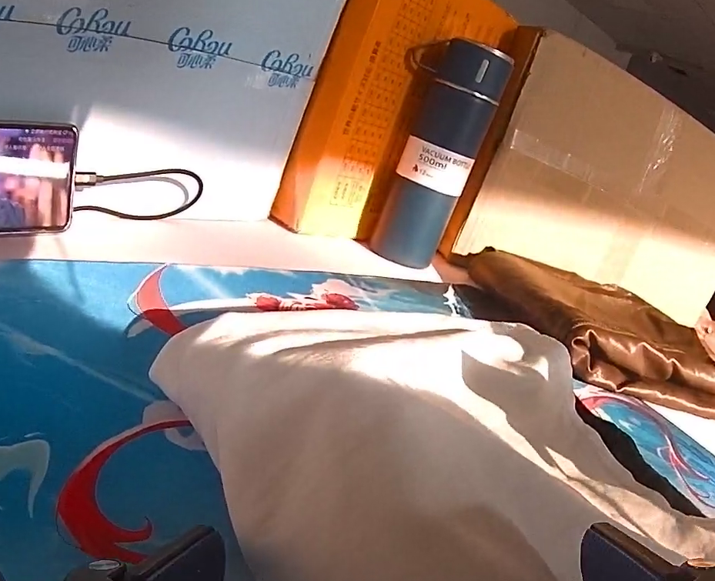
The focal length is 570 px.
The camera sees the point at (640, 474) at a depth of 286 millimeters.
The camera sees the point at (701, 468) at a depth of 338 millimeters.
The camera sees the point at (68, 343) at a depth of 243 millimeters.
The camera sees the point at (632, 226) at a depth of 647 millimeters.
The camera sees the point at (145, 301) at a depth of 308 millimeters.
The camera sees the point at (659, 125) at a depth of 603 millimeters.
